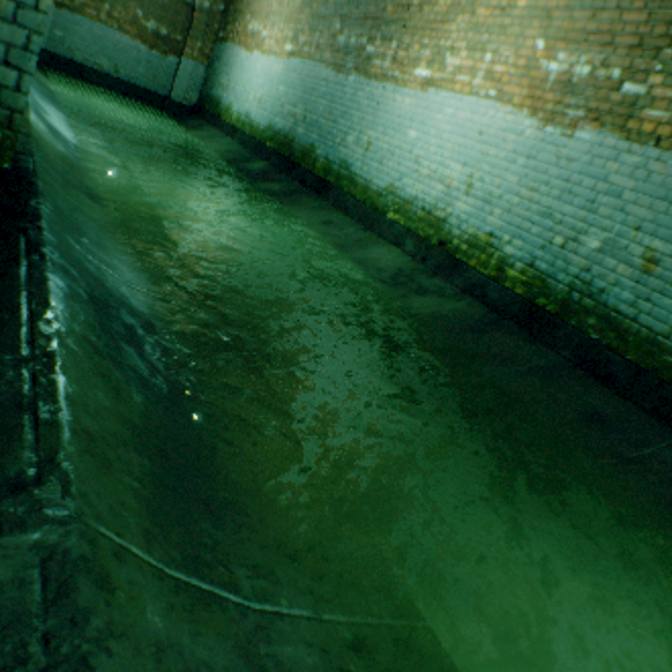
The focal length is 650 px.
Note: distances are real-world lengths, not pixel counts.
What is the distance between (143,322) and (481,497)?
2.06m

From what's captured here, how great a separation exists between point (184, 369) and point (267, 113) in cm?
1083

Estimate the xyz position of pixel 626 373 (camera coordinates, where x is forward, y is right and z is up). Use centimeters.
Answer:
(520, 223, -30)

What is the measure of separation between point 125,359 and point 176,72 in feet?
53.9

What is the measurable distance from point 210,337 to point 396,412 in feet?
4.32

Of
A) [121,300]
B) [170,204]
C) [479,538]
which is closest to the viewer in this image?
[479,538]

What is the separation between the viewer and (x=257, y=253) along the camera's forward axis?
274 inches

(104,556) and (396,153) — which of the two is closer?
(104,556)

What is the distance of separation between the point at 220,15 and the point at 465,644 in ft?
57.2

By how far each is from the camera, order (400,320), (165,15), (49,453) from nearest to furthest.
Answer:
(49,453)
(400,320)
(165,15)

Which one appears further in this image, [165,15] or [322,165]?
[165,15]

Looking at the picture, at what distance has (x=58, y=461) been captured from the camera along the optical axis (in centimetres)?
160

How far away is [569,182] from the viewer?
6.19m

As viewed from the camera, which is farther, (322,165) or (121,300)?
(322,165)

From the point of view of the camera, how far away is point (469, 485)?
3675mm

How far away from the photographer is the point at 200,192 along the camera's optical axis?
9.11m

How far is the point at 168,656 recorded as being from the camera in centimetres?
135

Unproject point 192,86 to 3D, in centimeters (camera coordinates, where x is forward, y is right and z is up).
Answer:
(1717, -386, 659)

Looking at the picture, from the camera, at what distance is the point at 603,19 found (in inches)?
240

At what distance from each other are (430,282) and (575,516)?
12.2 feet

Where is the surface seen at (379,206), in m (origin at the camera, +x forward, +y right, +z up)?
(8.83, 0.55, 1.73)

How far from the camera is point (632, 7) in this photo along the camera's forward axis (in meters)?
5.83

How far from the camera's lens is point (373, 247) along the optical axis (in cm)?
804
